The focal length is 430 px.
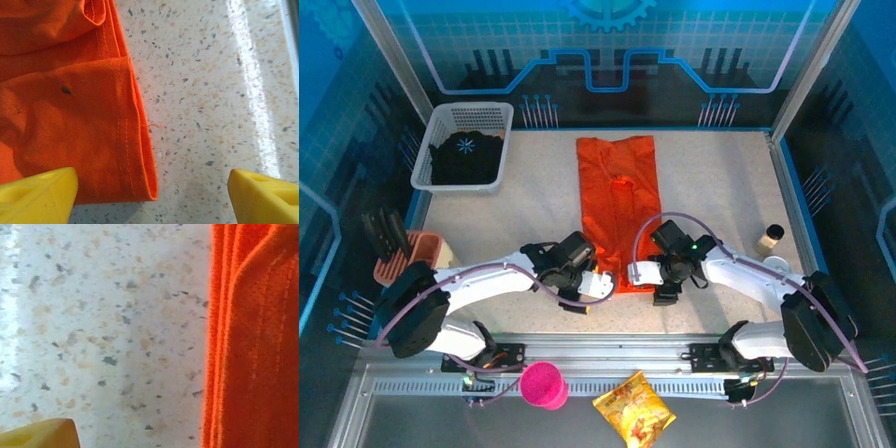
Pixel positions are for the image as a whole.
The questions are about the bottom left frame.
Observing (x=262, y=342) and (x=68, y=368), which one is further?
(x=68, y=368)

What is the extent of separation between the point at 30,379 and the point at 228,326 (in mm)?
62

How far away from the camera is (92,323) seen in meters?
0.132

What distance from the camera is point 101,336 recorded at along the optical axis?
132 mm

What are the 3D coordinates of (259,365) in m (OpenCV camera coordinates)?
(0.031, 0.008, 0.117)

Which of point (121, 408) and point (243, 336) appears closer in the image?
point (243, 336)

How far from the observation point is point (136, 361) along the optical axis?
5.25 inches

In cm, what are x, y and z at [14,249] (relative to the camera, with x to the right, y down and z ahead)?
(-3.8, -2.5, 12.8)

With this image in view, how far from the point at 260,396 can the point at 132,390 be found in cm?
4.0

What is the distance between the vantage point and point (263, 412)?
120mm

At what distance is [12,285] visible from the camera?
13.1 cm

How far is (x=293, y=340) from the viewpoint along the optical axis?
11.6 centimetres

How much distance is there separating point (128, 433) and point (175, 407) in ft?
0.055

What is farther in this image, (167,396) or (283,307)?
(167,396)

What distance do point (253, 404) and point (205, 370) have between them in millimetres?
20

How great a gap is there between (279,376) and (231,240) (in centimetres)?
4.1

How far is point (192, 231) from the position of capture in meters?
0.122

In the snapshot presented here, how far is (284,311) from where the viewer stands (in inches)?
4.46

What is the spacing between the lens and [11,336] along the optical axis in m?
0.135

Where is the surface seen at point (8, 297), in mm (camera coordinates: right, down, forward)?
(-40, -12, 132)
